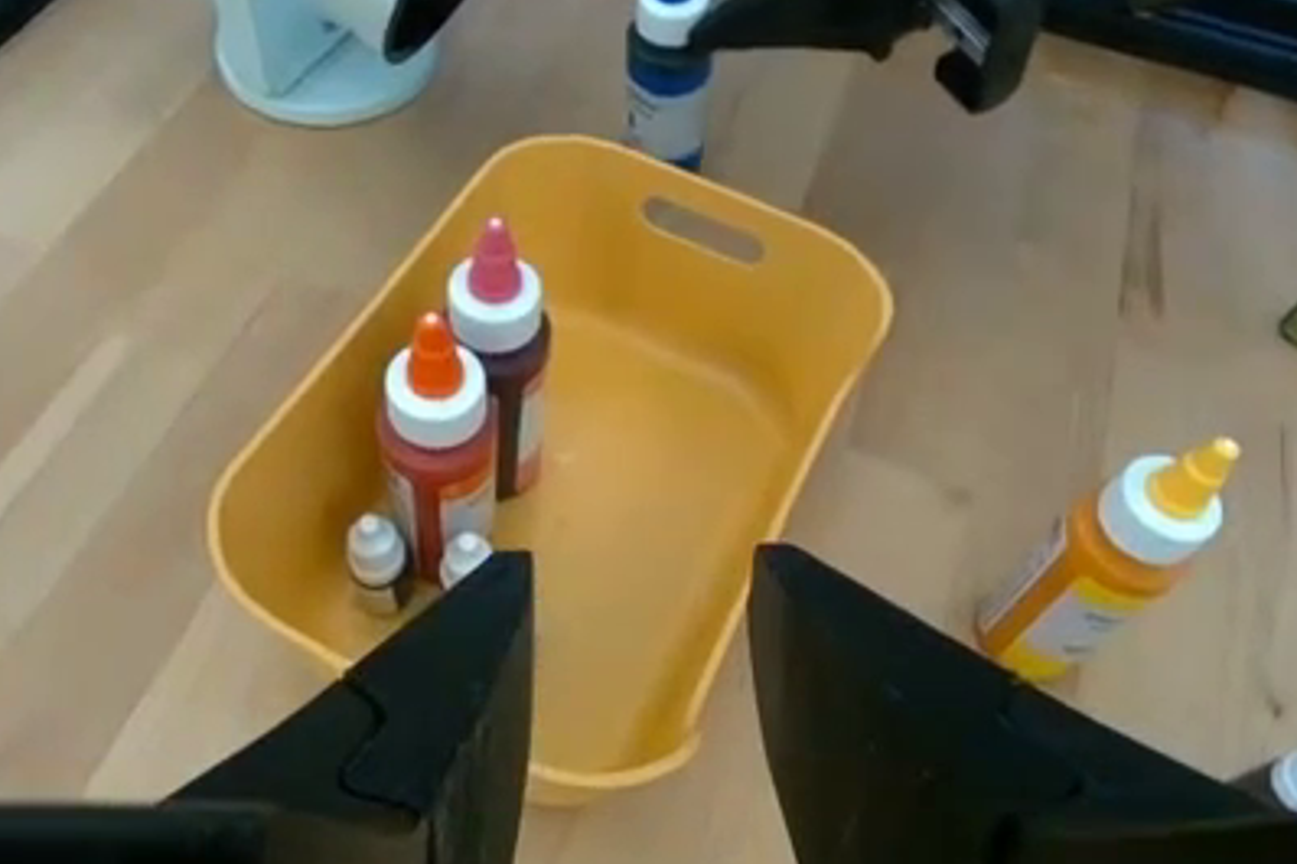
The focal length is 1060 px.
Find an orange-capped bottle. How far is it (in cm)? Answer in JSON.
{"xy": [1135, 533], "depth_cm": 28.5}
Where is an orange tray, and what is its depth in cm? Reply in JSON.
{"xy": [721, 308], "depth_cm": 39.2}
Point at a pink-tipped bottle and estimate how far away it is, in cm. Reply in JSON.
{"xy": [496, 288], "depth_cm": 29.9}
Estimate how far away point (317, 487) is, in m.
0.321
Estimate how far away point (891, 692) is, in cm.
7.5
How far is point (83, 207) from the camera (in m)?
0.446
